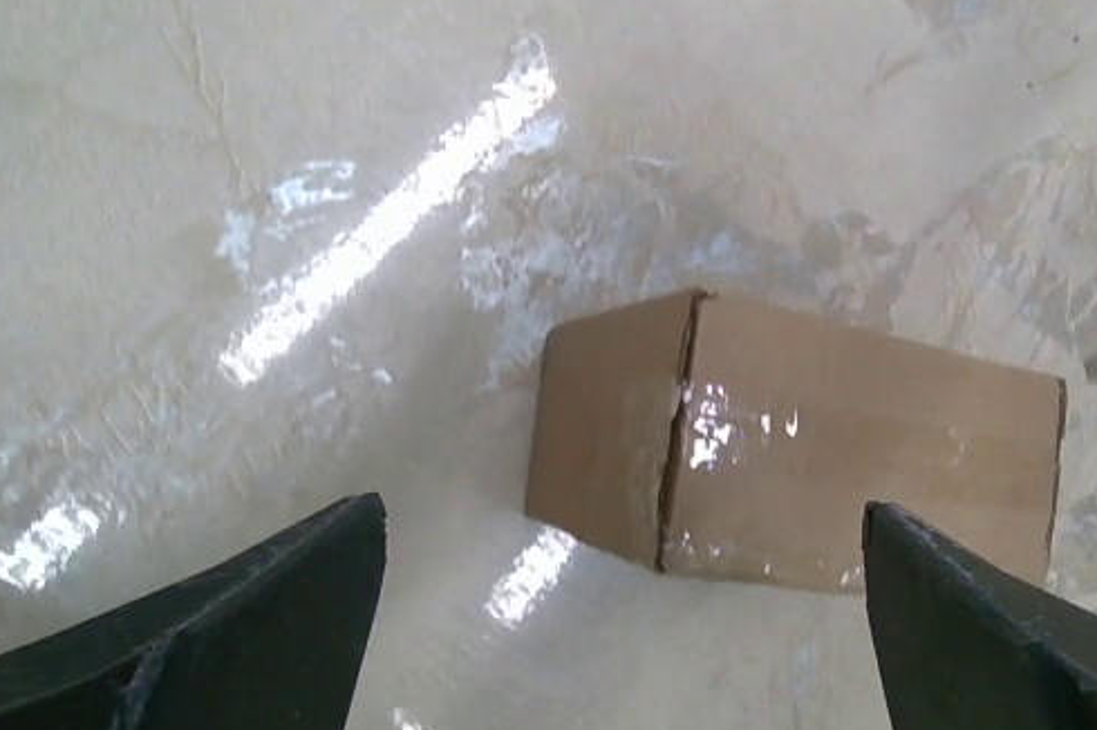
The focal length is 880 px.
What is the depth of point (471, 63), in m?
0.273
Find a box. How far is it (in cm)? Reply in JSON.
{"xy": [722, 433], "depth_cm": 18.6}
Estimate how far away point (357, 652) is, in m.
0.134
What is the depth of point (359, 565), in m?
0.135
